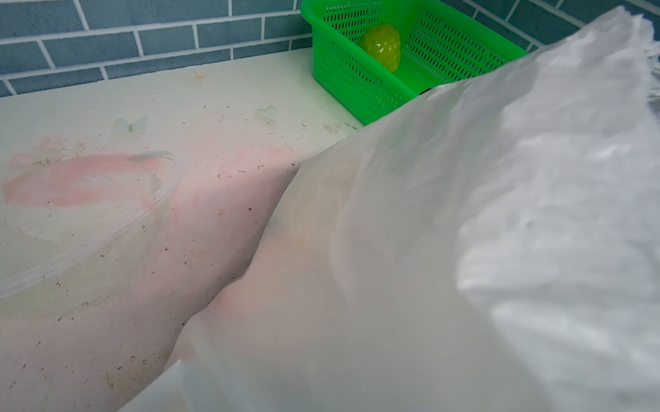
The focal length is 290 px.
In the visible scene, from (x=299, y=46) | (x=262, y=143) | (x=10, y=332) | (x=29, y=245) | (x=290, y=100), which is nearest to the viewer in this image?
(x=10, y=332)

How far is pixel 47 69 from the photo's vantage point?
392 mm

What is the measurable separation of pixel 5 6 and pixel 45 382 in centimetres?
42.6

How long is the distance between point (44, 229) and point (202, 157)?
0.187 meters

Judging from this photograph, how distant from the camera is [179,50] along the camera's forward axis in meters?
0.489

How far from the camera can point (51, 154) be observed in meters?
0.319

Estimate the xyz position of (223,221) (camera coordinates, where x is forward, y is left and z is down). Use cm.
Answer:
(31.7, 12.4, 1.8)

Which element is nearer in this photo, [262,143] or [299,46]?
[262,143]

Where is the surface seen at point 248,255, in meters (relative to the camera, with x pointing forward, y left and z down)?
(0.298, 0.089, 0.052)

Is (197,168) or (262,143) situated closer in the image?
(197,168)

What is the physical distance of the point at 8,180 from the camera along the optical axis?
28.5 centimetres

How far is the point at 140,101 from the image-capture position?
40.9 cm

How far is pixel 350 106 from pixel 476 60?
22.6 cm

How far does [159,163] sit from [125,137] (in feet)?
0.223

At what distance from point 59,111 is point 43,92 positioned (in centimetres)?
4.7

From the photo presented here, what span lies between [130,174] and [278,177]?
7.14 inches

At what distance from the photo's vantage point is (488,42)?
52.6cm

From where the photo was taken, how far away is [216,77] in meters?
0.486

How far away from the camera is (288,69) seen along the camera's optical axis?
0.543 metres

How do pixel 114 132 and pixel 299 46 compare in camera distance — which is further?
pixel 299 46

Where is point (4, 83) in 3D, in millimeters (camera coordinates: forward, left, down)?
(369, 459, -165)

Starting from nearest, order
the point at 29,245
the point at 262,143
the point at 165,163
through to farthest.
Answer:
the point at 29,245
the point at 165,163
the point at 262,143

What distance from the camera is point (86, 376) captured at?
0.641 feet
